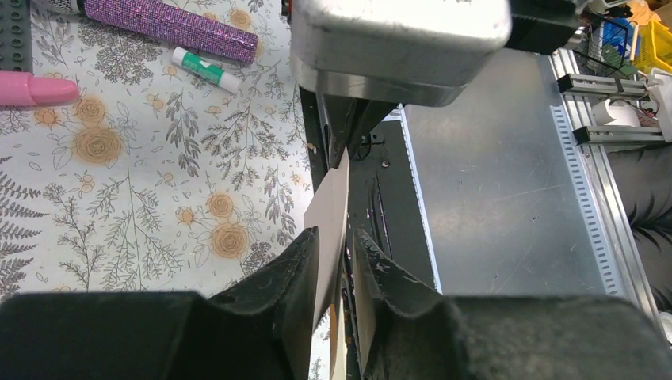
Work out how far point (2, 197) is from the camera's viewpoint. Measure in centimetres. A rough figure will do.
32 cm
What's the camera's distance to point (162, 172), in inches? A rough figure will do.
15 in
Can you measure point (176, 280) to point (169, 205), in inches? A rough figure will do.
3 in
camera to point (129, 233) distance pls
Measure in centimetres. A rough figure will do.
35 cm
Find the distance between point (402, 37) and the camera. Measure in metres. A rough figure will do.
0.06 m
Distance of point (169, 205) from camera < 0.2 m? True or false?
false
